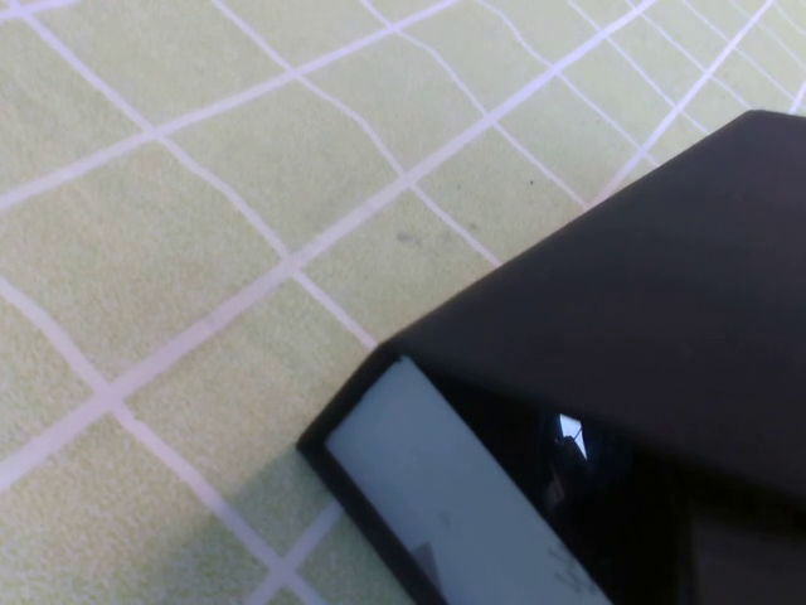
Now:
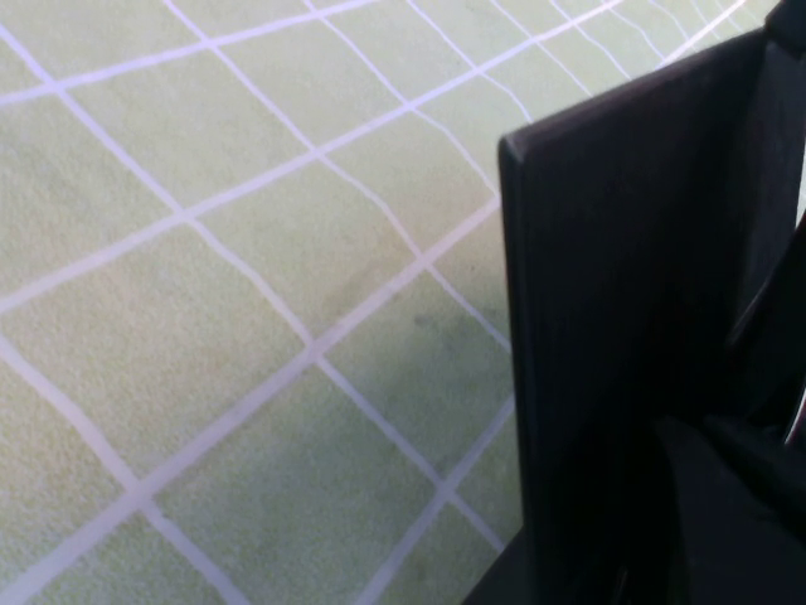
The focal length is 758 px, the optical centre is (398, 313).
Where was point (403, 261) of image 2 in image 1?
[385, 179]
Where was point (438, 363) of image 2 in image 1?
[422, 278]
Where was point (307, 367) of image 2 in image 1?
[284, 280]
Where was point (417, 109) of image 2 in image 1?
[402, 30]
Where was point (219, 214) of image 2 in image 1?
[191, 133]
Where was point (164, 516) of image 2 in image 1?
[135, 417]
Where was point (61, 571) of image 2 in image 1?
[29, 467]
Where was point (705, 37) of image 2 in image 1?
out of view
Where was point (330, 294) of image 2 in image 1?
[308, 210]
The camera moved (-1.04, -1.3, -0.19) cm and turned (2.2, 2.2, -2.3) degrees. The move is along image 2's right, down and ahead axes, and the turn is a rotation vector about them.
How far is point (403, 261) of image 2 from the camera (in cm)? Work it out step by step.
In image 1: (385, 179)
Lens distortion: small
With the camera's turn undone = (385, 179) rotated by (-2.2, -2.2, 2.3) degrees = (361, 208)
Shift in y = 208 - 261 = -53 px
Pixels from centre = 208 - 313 = -105 px
Depth = (focal length * move down - pixels from centre * move ahead) / shift = (758 * (-1.3) - (-105) * (-0.19)) / (-53) = (-985.4 - 19.95) / (-53) = -1005.35 / (-53) = 19.0 cm
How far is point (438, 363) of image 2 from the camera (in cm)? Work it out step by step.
In image 1: (422, 278)
Lens distortion: small
With the camera's turn undone = (422, 278) rotated by (-2.2, -2.2, 2.3) degrees = (394, 308)
Shift in y = 308 - 363 = -55 px
Pixels from centre = 308 - 313 = -5 px
Depth = (focal length * move down - pixels from centre * move ahead) / shift = (758 * (-1.3) - (-5) * (-0.19)) / (-55) = (-985.4 - 0.95) / (-55) = -986.35 / (-55) = 17.9 cm
